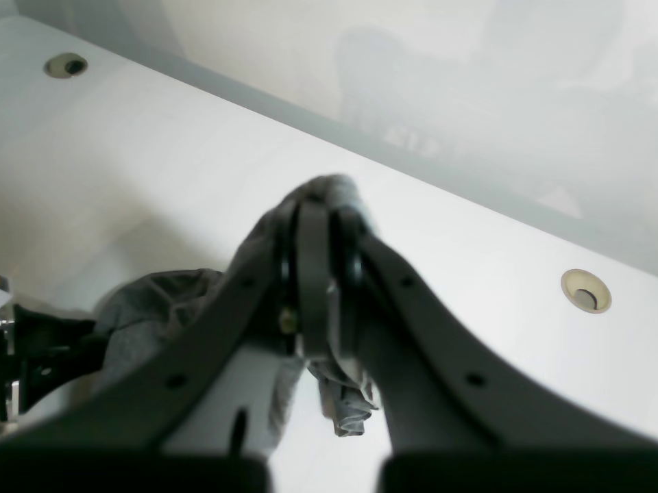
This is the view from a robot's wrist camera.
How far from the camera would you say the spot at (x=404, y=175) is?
Somewhere near 59.8 centimeters.
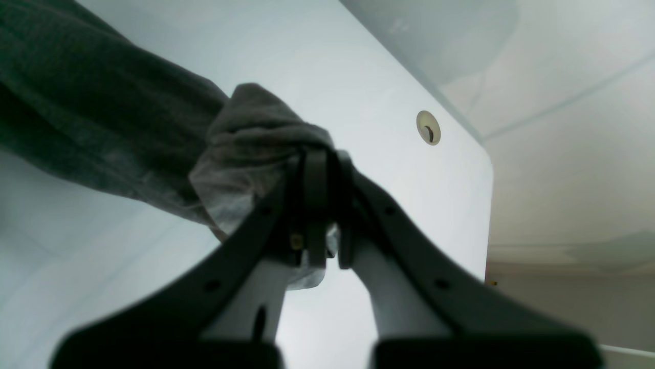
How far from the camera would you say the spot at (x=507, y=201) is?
Somewhere near 82.9 centimeters.
